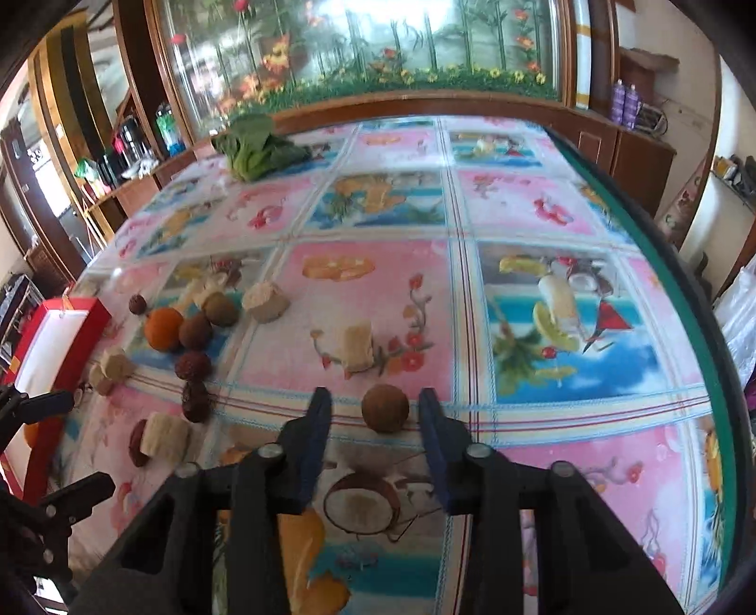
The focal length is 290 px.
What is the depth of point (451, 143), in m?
0.351
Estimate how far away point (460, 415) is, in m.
0.128
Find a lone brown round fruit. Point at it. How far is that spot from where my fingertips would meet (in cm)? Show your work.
Where the fingertips would meet: pixel (377, 400), depth ≈ 12.9 cm
Lone brown round fruit: pixel (385, 408), depth ≈ 12.0 cm
Forward = object depth - fingertip depth = 12.0 - 12.9 = -0.9 cm
Right of the fingertips ≈ 0.4 cm
Down from the fingertips ≈ 0.1 cm
Distance = sqrt(forward^2 + right^2 + down^2) = sqrt((-0.9)^2 + 0.4^2 + 0.1^2) = 1.0 cm
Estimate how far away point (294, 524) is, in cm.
10.3
